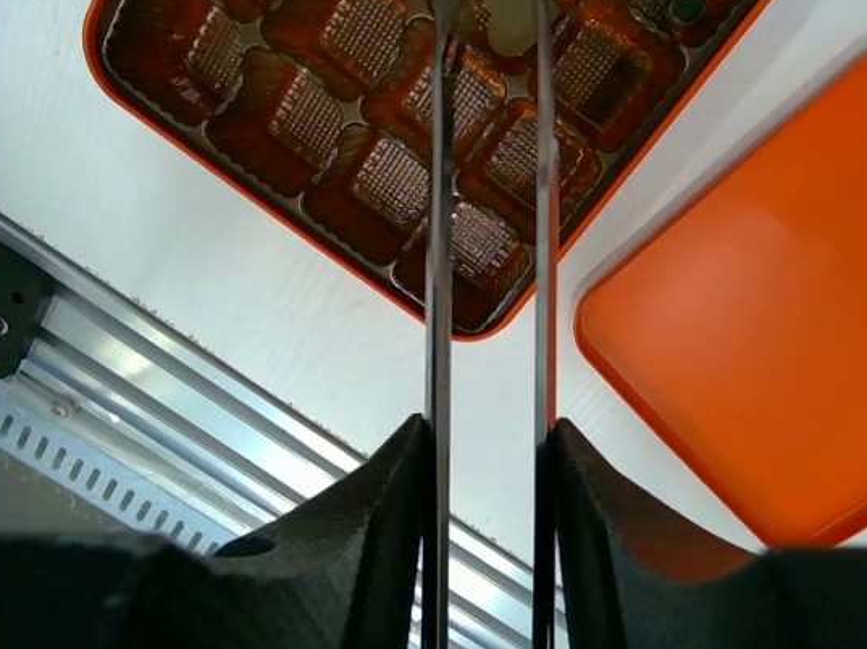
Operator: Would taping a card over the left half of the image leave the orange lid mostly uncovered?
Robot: yes
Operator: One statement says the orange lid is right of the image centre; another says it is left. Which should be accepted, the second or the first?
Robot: the first
